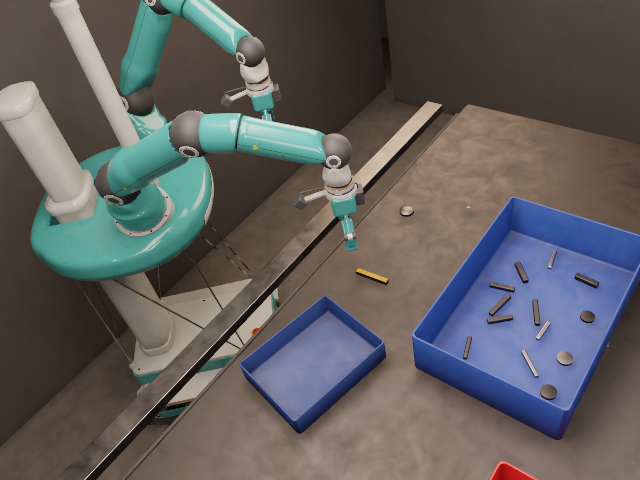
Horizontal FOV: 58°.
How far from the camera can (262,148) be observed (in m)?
1.12

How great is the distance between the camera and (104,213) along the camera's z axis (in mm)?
1596

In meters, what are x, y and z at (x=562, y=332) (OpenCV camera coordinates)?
(0.526, 0.201, 1.249)

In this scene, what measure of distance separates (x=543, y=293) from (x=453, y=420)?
0.39 m

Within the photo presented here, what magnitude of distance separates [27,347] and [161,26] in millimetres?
1314

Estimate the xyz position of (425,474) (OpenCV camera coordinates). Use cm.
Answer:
(20.0, 44.4, 109.0)

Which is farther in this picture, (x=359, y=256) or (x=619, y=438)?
(x=359, y=256)

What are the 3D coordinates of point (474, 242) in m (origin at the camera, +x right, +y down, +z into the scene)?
(0.397, 0.006, 1.482)

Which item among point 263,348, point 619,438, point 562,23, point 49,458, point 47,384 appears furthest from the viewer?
point 562,23

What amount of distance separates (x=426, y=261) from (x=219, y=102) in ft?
4.50

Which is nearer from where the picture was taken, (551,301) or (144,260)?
(551,301)

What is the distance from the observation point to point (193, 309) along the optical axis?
2196mm

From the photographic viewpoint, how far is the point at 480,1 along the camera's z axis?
8.671 feet

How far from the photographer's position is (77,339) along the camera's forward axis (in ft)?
7.49

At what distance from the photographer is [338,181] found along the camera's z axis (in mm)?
1171

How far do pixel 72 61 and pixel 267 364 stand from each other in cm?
124.4

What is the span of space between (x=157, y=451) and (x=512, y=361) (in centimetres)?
77.5

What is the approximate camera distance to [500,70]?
2.81 metres

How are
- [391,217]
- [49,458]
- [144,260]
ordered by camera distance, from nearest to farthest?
1. [144,260]
2. [391,217]
3. [49,458]

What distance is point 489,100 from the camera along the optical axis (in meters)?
2.96

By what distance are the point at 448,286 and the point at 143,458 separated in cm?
76.7

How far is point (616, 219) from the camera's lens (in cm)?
145.6

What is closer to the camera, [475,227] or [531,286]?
[531,286]
